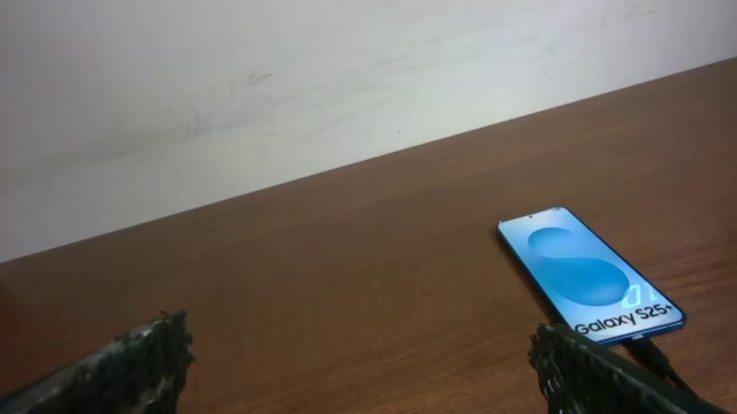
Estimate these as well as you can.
Looking from the camera, how much further away is point [67, 184] than point [455, 355]? Tell me briefly.
Answer: Something like 295 mm.
Point [83, 216] is how far from the camera? Answer in a sentence.
Answer: It's 603 mm away.
Check: point [203, 156] nearer than 1000 mm to camera? Reply YES or NO.
Answer: YES
What's the as-the-crow-flies distance from point [522, 21] to point [669, 127]? Tell me briefly.
Answer: approx 252 mm
So how far away from us is point [669, 127] in this picture? Answer in a sentence.
Answer: It's 495 mm away.
Tell me the distance from the viewpoint to point [522, 21]. Tell me briefly.
Answer: Looks like 558 mm.
How far from point [83, 216] is point [203, 156]? Tell me briefly.
Answer: 226 mm
Estimate the distance between the camera and point [82, 261]. Answer in a sentence.
Answer: It's about 556 mm away.
